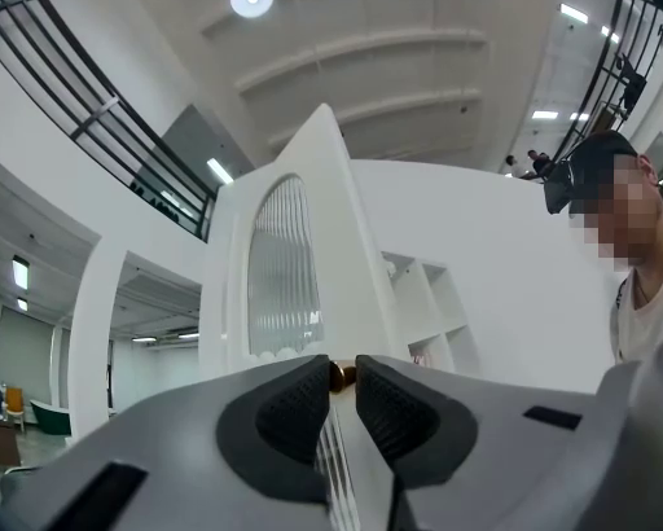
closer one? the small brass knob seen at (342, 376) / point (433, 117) small brass knob seen at (342, 376)
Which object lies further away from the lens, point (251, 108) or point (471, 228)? point (251, 108)
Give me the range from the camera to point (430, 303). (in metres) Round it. 0.7
